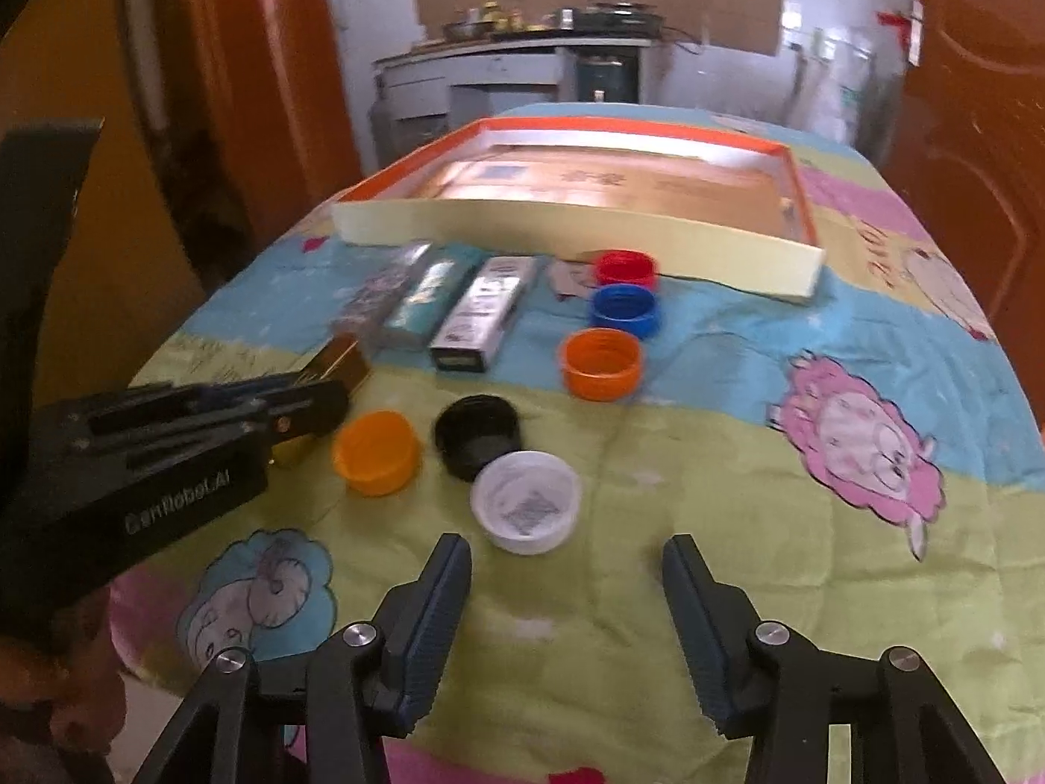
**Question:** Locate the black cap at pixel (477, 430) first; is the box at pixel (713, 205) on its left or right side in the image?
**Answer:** right

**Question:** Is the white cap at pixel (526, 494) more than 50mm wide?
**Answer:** no

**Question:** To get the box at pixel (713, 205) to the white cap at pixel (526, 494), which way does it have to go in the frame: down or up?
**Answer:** down

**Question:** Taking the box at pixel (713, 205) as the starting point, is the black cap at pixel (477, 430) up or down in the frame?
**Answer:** down

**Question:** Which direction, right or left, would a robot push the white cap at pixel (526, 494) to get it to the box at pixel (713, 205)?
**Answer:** right

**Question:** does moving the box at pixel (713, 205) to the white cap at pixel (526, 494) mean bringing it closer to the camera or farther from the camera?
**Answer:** closer

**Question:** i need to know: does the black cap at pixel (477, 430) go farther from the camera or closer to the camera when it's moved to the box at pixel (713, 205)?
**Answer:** farther

